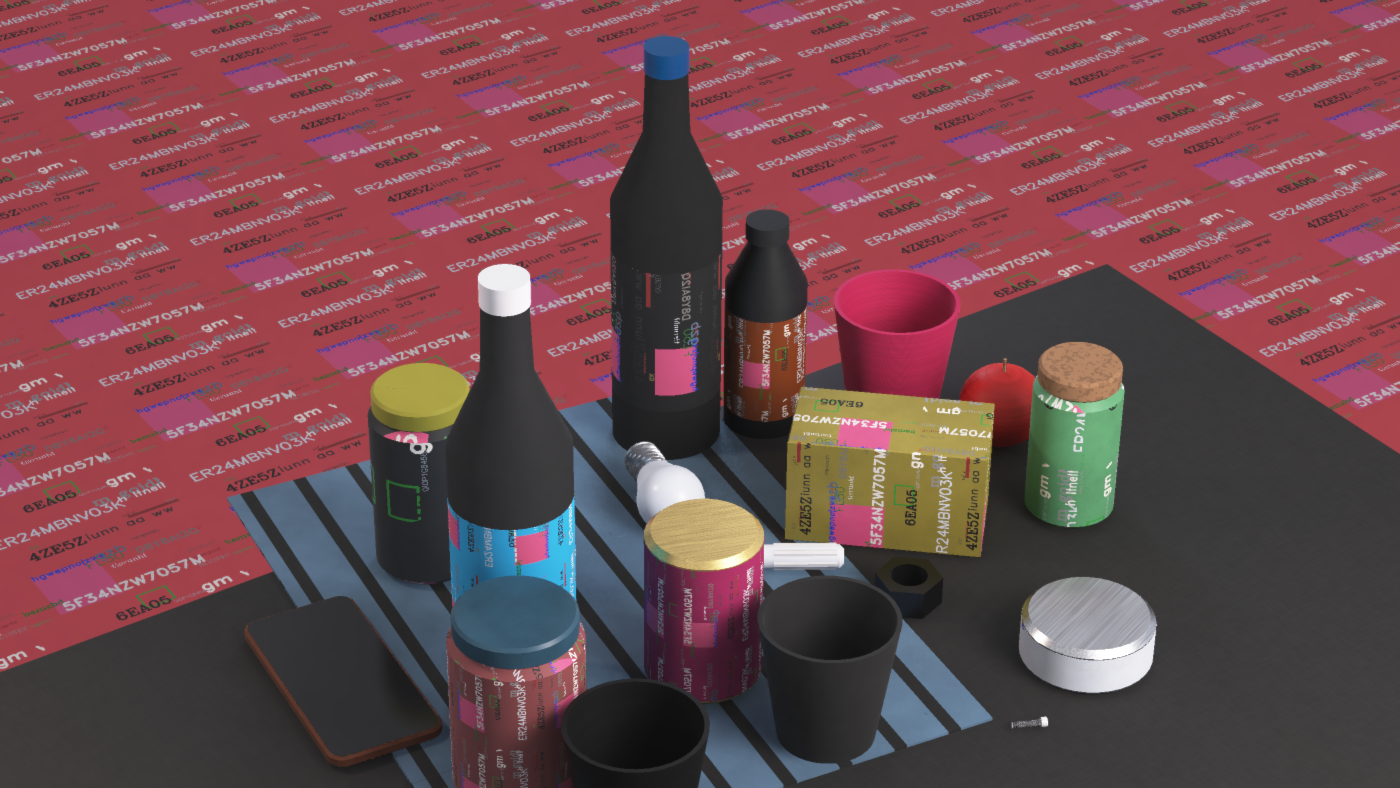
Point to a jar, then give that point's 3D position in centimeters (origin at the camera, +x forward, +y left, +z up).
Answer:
(513, 682), at (179.3, 10.7, -16.5)

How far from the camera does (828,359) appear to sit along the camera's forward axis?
13.079ft

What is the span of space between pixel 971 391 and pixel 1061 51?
103.34 inches

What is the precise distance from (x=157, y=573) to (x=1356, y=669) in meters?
1.913

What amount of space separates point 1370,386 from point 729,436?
6.321 feet

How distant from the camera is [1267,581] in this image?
2064 mm

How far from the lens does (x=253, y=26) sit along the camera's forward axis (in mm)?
4774

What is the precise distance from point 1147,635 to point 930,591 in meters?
0.146

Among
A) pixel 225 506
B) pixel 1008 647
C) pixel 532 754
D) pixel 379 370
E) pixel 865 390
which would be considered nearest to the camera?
pixel 532 754

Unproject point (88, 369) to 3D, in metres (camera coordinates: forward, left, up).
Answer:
(3.955, 0.774, 0.031)

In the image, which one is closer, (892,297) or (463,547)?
(463,547)

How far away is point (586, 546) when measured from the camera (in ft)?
6.852

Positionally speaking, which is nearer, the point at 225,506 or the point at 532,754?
the point at 532,754

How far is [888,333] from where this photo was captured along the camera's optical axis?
2142 mm

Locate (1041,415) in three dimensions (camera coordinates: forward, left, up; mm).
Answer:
(2072, -226, -14)

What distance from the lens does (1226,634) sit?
2.015 metres

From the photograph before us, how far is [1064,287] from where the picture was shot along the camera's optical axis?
237.8 centimetres

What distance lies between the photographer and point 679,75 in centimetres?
204.1
